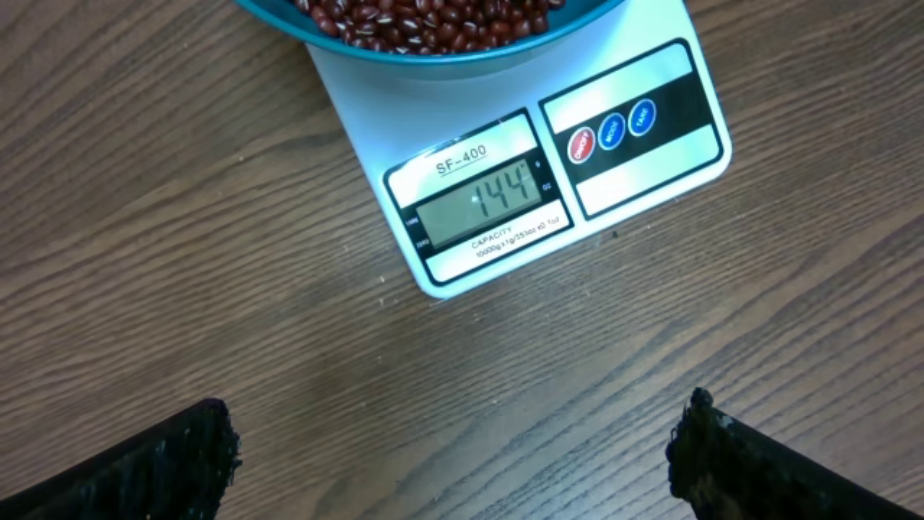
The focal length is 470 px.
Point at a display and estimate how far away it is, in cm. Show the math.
Location: (495, 195)
Edges: (424, 227), (533, 179)
Apparent size = √((533 − 424)² + (227 − 179)²) = 119 px
True size ≈ 5.2 cm
Distance = focal length × true size ÷ apparent size = 470 × 5.2 ÷ 119 = 20.5 cm
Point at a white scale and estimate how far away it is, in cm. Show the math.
Location: (517, 156)
Edges: (369, 178), (695, 33)
Apparent size = √((695 − 369)² + (178 − 33)²) = 357 px
True size ≈ 15.2 cm
Distance = focal length × true size ÷ apparent size = 470 × 15.2 ÷ 357 = 20.0 cm
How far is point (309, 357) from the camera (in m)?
0.226
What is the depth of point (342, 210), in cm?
22.3
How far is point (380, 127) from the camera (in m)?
0.200
